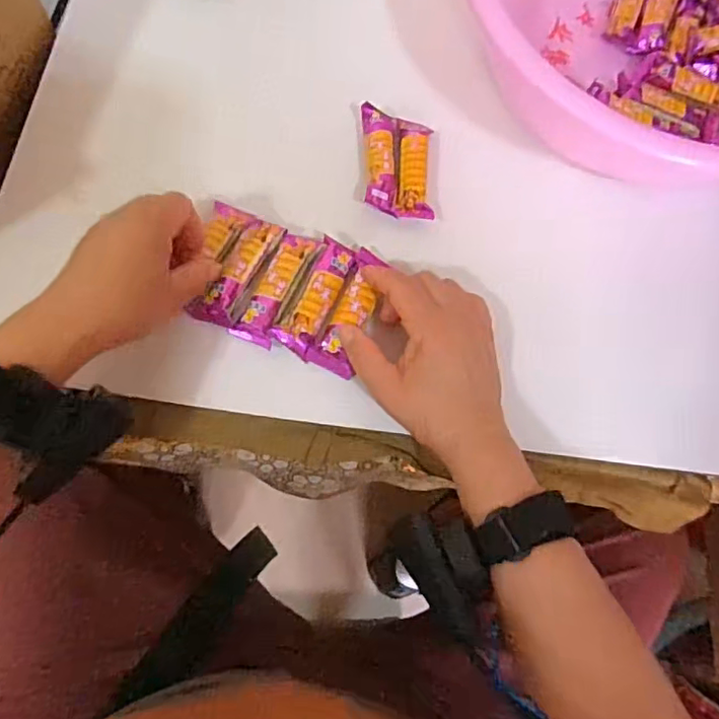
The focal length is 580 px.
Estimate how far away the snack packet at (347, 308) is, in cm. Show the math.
Endpoints: (380, 259), (327, 371)
Physical span ≈ 8.6 cm
Span in the image = √((380 - 327)² + (371 - 259)²) = 124 px
Distance from the camera = focal length × physical span / span in the image = 580 × 8.6 / 124 = 40.2 cm
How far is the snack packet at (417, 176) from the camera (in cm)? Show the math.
Endpoints: (415, 123), (415, 219)
Physical span ≈ 7.6 cm
Span in the image = 219 - 123 = 96 px
Distance from the camera = focal length × physical span / span in the image = 580 × 7.6 / 96 = 45.9 cm
